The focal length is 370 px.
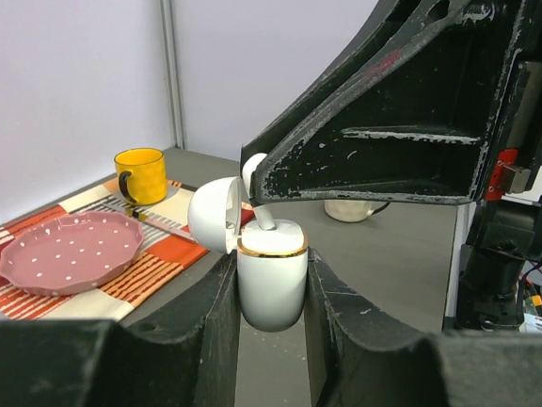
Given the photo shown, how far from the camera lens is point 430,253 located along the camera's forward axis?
58.0cm

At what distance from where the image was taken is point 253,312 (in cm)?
11.1

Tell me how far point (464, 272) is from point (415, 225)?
0.17 m

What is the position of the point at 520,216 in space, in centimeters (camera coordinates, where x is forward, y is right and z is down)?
(41.1, 28.2, 1.4)

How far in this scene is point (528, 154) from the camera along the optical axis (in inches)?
4.91

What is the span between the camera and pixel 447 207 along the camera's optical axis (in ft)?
2.35

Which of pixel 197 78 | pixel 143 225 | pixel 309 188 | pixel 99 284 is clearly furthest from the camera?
pixel 197 78

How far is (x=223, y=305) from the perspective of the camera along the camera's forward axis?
9.1cm

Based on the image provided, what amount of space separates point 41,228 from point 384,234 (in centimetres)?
56.4

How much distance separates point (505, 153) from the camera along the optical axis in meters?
0.13

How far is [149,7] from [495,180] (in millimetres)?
924

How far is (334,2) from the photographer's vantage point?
2.362 feet

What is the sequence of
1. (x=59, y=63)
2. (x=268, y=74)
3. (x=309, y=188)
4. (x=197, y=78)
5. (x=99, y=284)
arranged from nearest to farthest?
1. (x=309, y=188)
2. (x=99, y=284)
3. (x=59, y=63)
4. (x=268, y=74)
5. (x=197, y=78)

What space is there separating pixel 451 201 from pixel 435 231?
1.816 feet

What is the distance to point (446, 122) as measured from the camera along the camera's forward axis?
0.13 metres

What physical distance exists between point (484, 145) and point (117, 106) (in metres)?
0.85

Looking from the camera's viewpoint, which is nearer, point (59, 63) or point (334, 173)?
point (334, 173)

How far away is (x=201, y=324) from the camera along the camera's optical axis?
7.6 cm

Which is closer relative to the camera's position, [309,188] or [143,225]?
[309,188]

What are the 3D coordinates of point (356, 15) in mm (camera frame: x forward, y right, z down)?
(712, 164, -362)

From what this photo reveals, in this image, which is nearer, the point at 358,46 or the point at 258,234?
the point at 258,234

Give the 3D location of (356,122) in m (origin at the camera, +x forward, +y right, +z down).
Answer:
(0.127, 0.029, -0.028)

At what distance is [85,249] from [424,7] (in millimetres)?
564
